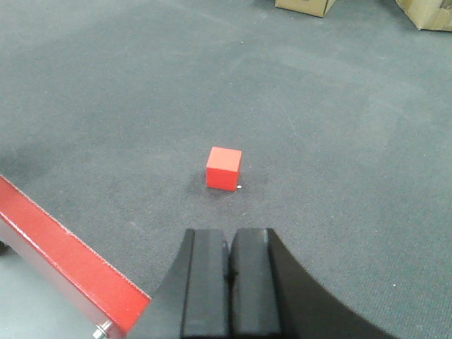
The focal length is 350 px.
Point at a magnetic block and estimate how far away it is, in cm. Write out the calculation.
Position in the image: (224, 160)
Edges: (220, 188), (226, 149)
Apparent size = √((226 − 220)² + (188 − 149)²) = 39 px
Physical size ≈ 4.5 cm
Distance = focal length × physical size / apparent size = 350 × 4.5 / 39 = 40.4 cm
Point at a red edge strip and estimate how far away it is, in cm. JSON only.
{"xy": [102, 293], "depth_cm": 30.9}
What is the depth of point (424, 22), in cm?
72.2
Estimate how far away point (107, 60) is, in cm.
59.9
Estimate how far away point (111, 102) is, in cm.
51.2
